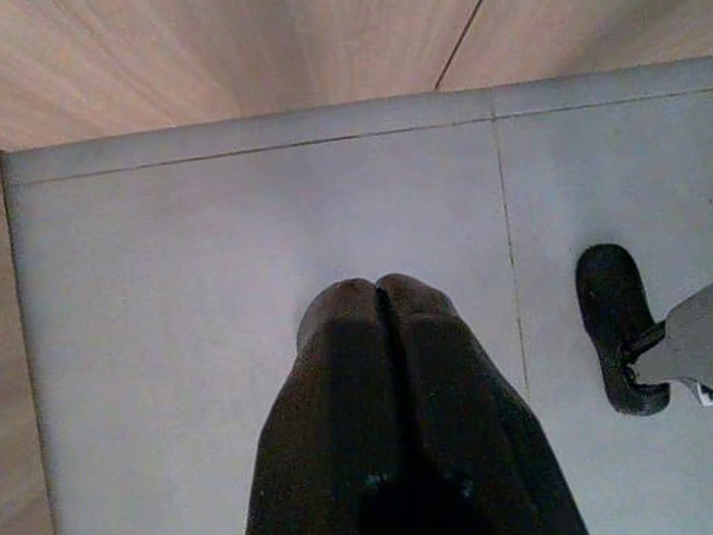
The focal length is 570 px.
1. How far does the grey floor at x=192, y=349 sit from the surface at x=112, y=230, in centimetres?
17.1 centimeters
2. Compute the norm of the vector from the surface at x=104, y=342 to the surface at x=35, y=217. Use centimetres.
17.1 centimeters
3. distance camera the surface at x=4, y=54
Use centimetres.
36.4 centimeters
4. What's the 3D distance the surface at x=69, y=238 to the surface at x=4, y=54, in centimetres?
33.1 centimeters
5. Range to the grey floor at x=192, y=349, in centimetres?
66.1 centimeters
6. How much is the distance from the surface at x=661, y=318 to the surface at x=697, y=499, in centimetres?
21.9 centimeters
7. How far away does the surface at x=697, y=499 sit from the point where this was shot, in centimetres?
67.2 centimeters
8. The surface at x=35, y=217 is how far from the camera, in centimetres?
65.6 centimeters
